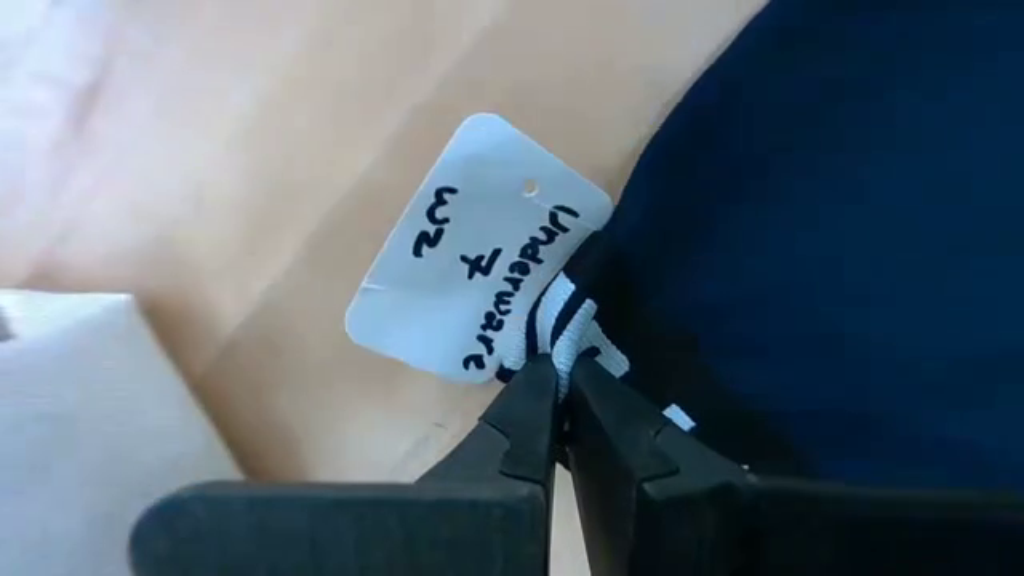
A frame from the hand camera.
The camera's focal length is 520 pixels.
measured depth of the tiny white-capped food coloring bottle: Not in this picture.
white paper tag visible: 1.
